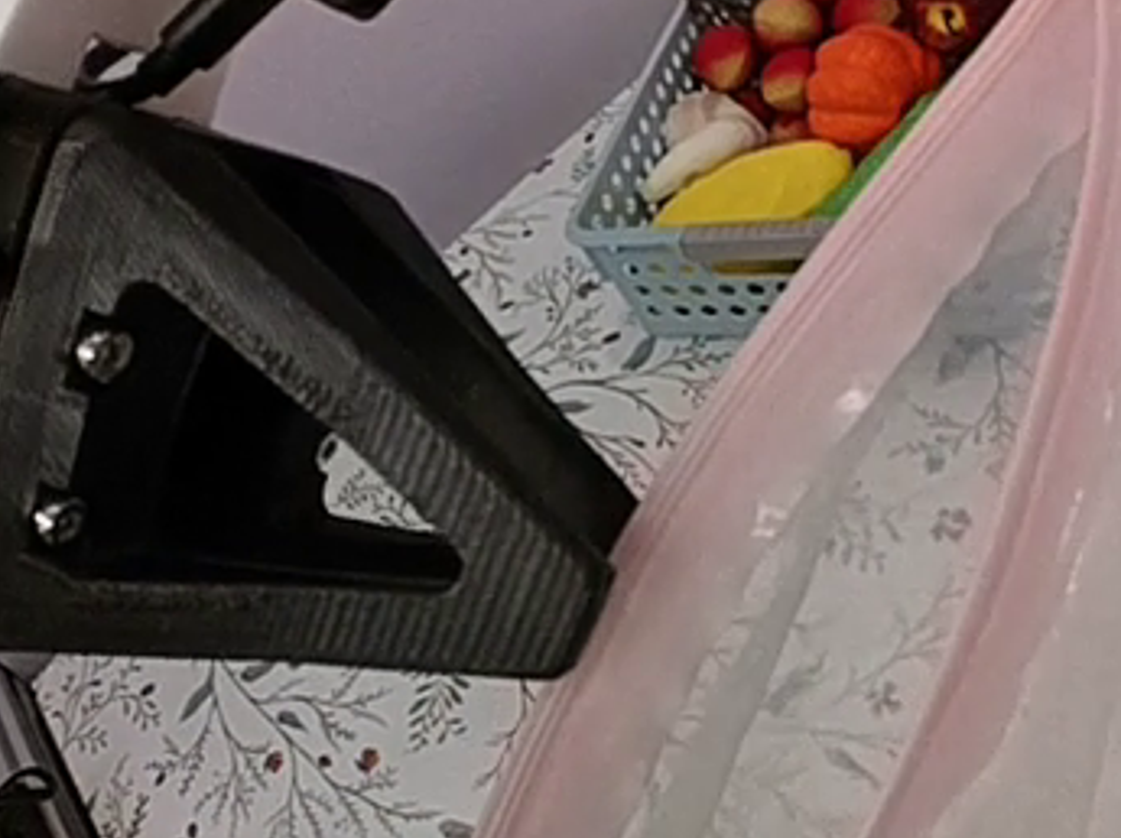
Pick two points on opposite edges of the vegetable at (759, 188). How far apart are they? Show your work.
True size ≈ 8.9 cm
Opposite edges: (668, 207), (849, 170)
Size in the image = √((849 − 668)² + (207 − 170)²) = 185 px
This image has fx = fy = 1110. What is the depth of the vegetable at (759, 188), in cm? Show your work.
Distance from the camera = focal length × true size ÷ size in the image = 1110 × 8.9 ÷ 185 = 53.4 cm
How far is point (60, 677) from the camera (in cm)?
60.1
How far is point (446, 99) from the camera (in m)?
0.686
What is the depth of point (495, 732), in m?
0.464
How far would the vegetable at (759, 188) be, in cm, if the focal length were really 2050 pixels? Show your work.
Distance from the camera = focal length × true size ÷ size in the image = 2050 × 8.9 ÷ 185 = 98.6 cm
